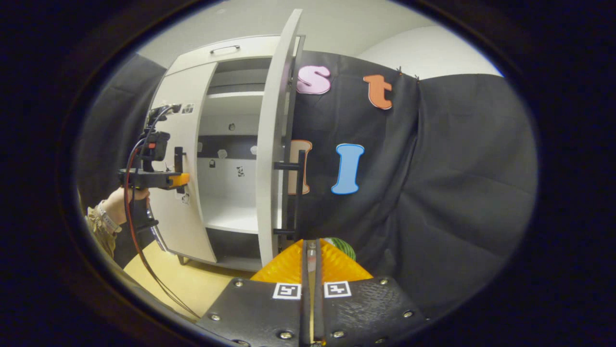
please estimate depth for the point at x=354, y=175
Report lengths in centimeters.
Depth: 60.7 cm.
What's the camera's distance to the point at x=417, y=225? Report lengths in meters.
About 0.530 m from the camera.
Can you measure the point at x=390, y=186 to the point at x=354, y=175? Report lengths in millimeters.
Straight line: 197 mm.
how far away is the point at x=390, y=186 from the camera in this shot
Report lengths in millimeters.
About 641 mm from the camera.
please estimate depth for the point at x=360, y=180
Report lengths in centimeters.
Estimated at 61.6 cm.
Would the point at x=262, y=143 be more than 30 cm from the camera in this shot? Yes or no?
no
